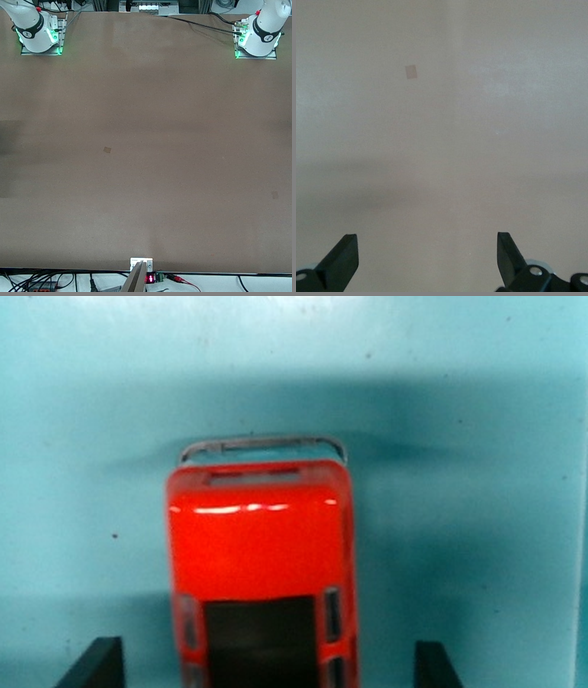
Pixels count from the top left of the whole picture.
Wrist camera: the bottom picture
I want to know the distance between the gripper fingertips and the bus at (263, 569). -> approximately 0.043 m
